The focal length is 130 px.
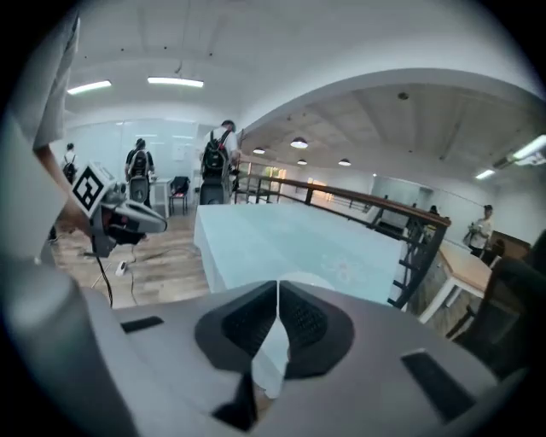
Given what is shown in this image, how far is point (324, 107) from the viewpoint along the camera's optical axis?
10.869 ft

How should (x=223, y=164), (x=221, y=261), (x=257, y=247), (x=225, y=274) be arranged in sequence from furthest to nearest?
(x=223, y=164) > (x=257, y=247) > (x=221, y=261) > (x=225, y=274)

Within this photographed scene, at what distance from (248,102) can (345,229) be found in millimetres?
3822

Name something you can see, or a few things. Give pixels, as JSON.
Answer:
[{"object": "railing", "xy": [402, 212]}]

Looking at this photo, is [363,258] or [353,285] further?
[363,258]

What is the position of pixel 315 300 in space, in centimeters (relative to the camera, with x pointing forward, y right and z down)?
(7.3, 2.4, 5.4)

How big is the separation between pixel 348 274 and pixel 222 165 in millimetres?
1599

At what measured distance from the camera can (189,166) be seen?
3.033 metres

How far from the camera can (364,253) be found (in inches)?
19.26

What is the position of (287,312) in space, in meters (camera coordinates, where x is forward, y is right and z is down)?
(0.090, 0.007, 0.079)

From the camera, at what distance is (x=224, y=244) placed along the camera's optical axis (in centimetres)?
42.6

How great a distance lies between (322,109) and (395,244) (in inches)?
186.83

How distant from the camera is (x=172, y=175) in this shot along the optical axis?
2.801m

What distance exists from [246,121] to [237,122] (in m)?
0.854

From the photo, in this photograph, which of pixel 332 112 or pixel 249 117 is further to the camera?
pixel 332 112

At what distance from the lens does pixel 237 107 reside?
3.173 m

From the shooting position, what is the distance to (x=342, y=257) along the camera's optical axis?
44.5cm

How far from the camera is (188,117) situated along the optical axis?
8.279ft
